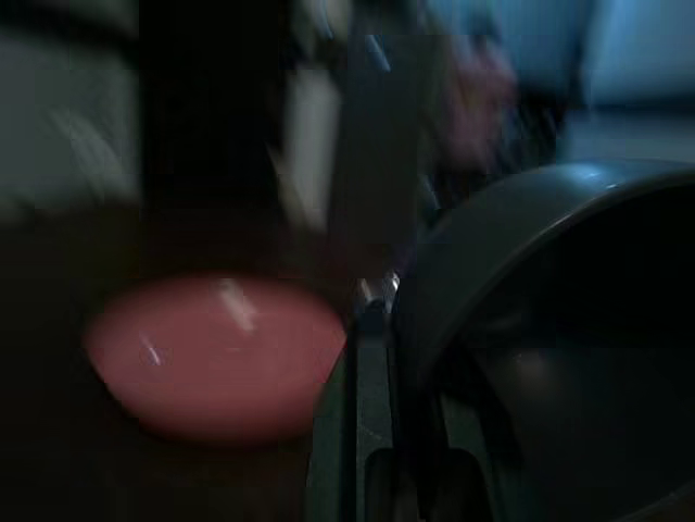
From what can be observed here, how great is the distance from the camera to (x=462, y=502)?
0.07 meters

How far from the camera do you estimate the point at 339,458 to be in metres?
0.06

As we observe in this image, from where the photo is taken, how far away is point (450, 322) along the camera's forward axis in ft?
0.22

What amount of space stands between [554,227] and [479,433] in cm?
3.3

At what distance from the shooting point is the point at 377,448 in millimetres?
64

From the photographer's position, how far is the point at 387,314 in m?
0.09

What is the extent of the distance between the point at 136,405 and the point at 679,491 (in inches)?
10.29

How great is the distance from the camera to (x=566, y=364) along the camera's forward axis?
12.9 centimetres

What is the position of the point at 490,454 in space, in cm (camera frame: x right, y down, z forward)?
(2.1, 2.9, 6.5)

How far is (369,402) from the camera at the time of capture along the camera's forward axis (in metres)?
0.07

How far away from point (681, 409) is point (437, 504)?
85mm

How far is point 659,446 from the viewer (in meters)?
0.11

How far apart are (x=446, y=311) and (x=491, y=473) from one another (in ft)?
0.08

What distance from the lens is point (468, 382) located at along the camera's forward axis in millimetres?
73

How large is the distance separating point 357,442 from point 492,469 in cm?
2.0

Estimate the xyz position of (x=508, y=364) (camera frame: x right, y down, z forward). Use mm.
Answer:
(49, 33, 133)

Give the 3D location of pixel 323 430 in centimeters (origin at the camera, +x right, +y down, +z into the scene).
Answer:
(-0.4, 2.7, 6.8)
